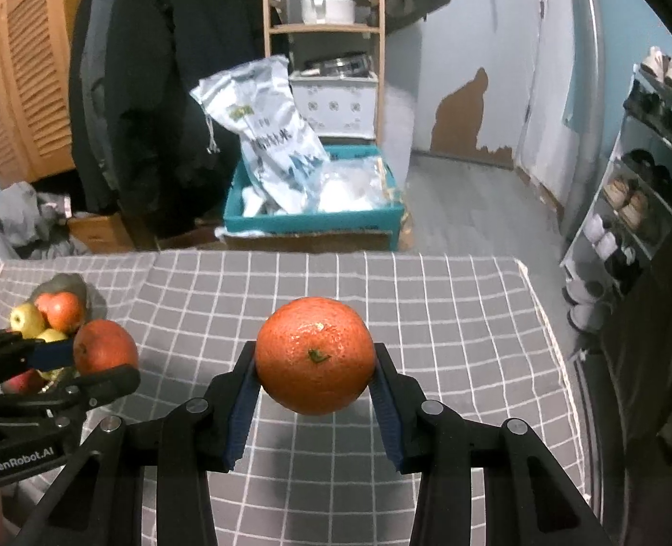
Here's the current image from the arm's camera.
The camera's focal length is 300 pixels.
(1) Nearer to camera: the point at column 70, row 207, or the point at column 229, row 355?
[A] the point at column 229, row 355 [B] the point at column 70, row 207
Solution: [A] the point at column 229, row 355
(2) Judging from the image, how far is the point at column 423, row 192 from the point at column 229, row 355?
[A] 1796 mm [B] 1197 mm
Solution: [B] 1197 mm
(3) Is the point at column 434, row 209 less than 1500 mm away from where the picture was taken?
[A] No [B] Yes
Solution: [B] Yes
(4) Estimate the true distance between the point at column 200, row 324 and the point at column 130, row 320.
[A] 226 mm [B] 495 mm [C] 103 mm
Solution: [C] 103 mm
